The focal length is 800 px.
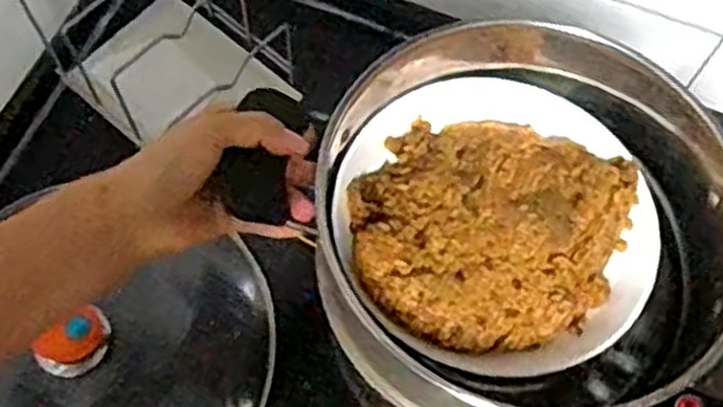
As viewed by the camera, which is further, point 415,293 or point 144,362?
point 144,362

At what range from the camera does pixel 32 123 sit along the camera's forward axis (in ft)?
2.669

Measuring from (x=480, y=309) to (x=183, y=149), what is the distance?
192mm

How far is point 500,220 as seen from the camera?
0.495 metres

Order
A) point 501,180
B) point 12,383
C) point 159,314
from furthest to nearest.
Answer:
point 159,314, point 12,383, point 501,180

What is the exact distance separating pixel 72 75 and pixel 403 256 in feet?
1.605

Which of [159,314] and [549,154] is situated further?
[159,314]

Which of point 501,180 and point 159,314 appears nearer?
point 501,180

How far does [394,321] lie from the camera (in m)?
0.469

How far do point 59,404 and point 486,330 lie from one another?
0.546 m

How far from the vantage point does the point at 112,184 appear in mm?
423

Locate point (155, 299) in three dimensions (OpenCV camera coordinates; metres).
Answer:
(-0.229, 0.107, 0.887)

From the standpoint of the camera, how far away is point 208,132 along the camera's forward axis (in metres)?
0.426

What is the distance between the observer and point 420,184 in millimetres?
498

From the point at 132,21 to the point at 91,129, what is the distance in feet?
0.408

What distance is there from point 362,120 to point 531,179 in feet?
0.371

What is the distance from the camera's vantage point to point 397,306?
18.07 inches

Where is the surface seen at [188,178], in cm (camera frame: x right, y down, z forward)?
(-9.4, -1.4, 43.2)

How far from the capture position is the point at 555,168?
0.507 m

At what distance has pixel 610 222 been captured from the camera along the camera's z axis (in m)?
0.500

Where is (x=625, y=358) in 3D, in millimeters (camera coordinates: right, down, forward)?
(168, 99, 511)

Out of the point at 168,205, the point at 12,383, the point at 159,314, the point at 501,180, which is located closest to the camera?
the point at 168,205

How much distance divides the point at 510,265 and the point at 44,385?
1.815ft
